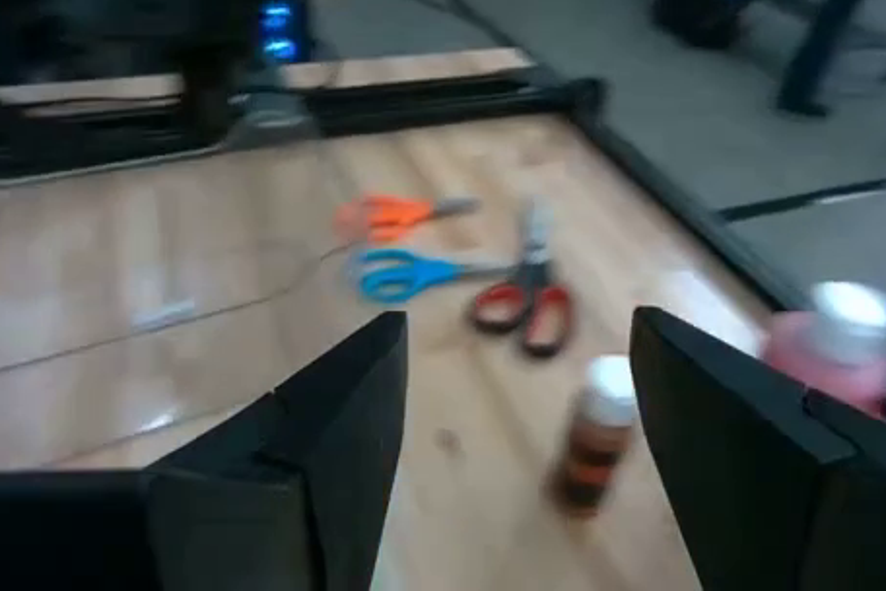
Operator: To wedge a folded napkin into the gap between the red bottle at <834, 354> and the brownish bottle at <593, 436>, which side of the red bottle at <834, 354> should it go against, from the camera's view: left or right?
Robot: left
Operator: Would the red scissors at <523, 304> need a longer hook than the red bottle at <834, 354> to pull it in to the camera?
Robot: yes
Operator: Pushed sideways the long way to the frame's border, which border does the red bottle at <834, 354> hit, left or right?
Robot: left
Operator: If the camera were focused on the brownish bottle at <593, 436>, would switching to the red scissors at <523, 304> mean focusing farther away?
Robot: yes
